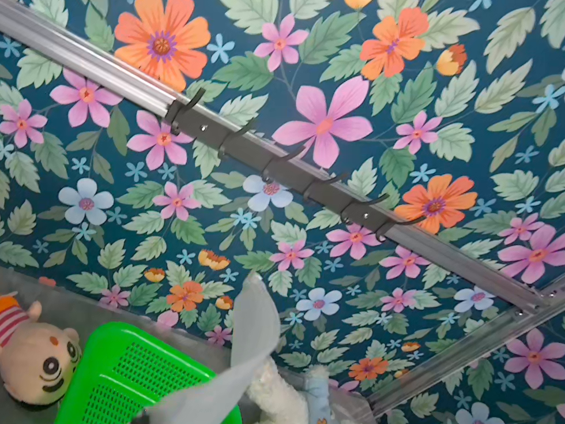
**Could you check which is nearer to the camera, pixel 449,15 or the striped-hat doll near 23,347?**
The striped-hat doll near 23,347.

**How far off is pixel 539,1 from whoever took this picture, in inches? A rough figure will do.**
Around 22 inches.

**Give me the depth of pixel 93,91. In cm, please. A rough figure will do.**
Around 47 centimetres.

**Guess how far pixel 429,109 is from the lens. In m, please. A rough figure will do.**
Around 0.61 metres.

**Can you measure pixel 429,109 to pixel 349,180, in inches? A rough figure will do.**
Around 5 inches.

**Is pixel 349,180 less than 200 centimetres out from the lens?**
Yes.

